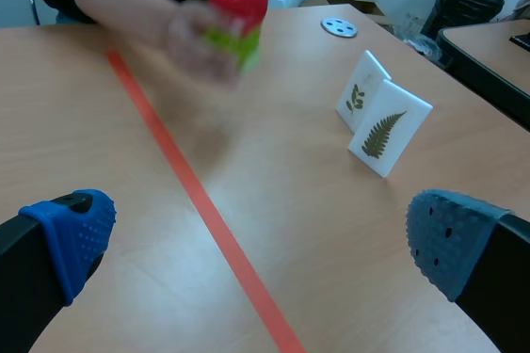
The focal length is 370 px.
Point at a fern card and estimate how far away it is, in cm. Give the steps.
Position in the image: (394, 115)
Endpoints: (363, 161), (408, 92)
Apparent size = √((408 − 363)² + (161 − 92)²) = 82 px
Physical size ≈ 10.4 cm
Distance = focal length × physical size / apparent size = 370 × 10.4 / 82 = 46.9 cm
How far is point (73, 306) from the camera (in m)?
0.30
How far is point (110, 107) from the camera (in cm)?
46.4
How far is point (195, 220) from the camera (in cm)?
37.8
